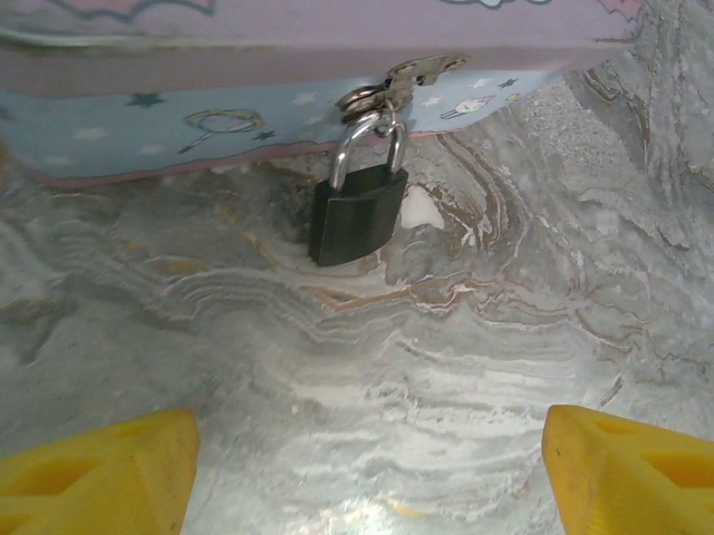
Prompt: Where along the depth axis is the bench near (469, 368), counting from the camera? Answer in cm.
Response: About 18.0 cm

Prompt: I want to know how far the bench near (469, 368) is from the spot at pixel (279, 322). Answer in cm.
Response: About 8.4 cm

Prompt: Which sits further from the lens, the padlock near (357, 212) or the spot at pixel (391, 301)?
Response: The spot at pixel (391, 301)

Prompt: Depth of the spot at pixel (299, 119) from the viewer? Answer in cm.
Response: About 11.6 cm

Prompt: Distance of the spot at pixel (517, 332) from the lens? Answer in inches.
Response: About 7.7 in

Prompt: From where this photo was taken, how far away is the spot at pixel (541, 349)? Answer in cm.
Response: About 20.4 cm

